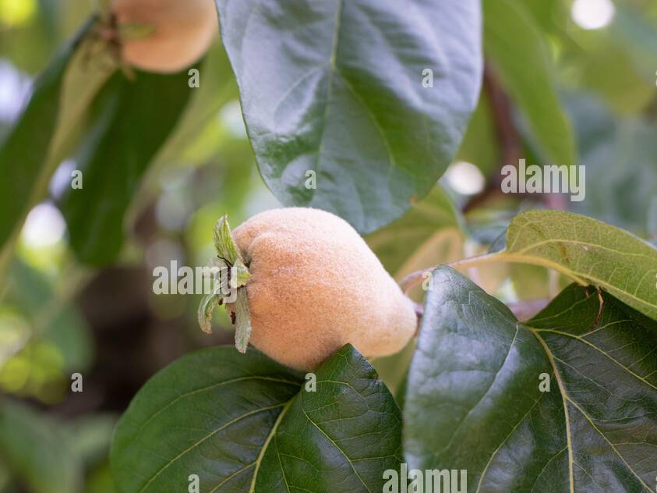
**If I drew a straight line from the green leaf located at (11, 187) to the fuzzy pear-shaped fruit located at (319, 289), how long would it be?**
About 5.9 inches.

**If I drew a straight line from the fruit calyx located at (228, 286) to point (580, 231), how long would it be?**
About 3.1 inches.

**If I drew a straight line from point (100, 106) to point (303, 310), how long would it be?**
About 7.3 inches.

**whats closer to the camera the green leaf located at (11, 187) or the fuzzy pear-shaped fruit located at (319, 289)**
The fuzzy pear-shaped fruit.

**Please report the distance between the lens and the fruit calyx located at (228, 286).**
About 12.9 inches.

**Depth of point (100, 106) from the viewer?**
About 19.1 inches.

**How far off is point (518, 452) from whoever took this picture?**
About 12.4 inches.

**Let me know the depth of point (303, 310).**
About 12.7 inches.

